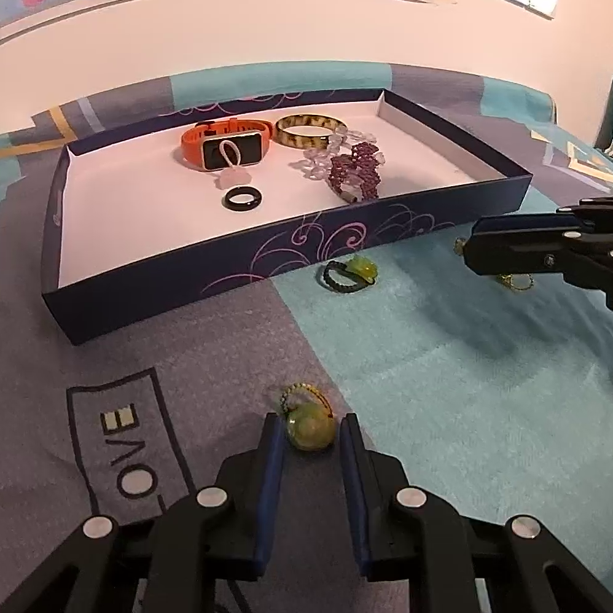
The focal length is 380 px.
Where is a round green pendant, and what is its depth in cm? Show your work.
Location: (311, 429)
Endpoints: (310, 402), (310, 451)
Apparent span = 451 - 402 = 49 px
Actual span ≈ 1.6 cm
Distance = focal length * actual span / apparent span = 380 * 1.6 / 49 = 12.4 cm
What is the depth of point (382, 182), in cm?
24.1
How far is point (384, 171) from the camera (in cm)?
25.2
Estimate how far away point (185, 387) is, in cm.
13.8
